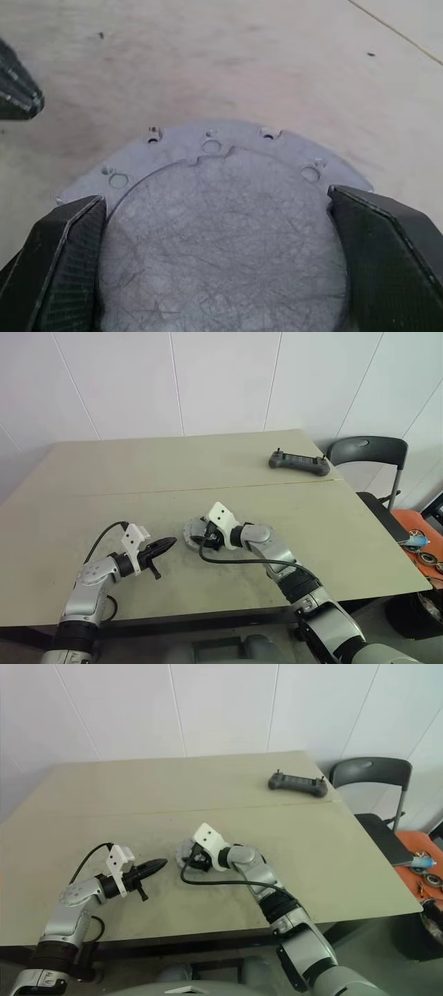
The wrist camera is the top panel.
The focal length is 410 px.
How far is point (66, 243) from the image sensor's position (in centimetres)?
7.2

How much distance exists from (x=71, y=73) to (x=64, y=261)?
14.5cm

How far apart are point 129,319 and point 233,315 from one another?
0.84 inches

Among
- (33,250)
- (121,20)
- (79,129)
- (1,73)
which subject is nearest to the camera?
(33,250)

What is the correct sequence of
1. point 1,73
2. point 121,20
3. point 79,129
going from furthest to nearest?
point 121,20
point 79,129
point 1,73

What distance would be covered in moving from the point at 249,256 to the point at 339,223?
2.3 cm

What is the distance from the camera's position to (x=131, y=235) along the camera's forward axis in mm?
95

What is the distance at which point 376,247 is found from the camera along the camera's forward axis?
0.269 feet

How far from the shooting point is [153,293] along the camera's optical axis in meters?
0.086

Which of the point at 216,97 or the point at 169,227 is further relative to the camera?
the point at 216,97

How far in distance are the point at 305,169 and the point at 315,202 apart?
1.2 centimetres

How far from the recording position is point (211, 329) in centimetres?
8.2

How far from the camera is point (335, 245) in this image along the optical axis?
97 millimetres

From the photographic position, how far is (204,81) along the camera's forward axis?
20.0 cm

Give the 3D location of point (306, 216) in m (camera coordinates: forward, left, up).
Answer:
(0.101, -0.020, -0.012)

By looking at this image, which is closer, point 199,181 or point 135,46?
point 199,181

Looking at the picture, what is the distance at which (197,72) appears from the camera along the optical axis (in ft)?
0.668

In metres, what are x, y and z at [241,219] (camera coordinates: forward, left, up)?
(0.099, -0.005, -0.013)

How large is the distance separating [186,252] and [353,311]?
0.037m

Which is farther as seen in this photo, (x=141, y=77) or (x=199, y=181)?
(x=141, y=77)

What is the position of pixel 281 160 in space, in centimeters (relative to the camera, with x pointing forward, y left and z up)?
(11.4, -1.6, 0.2)

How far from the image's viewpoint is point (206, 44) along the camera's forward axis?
8.61 inches
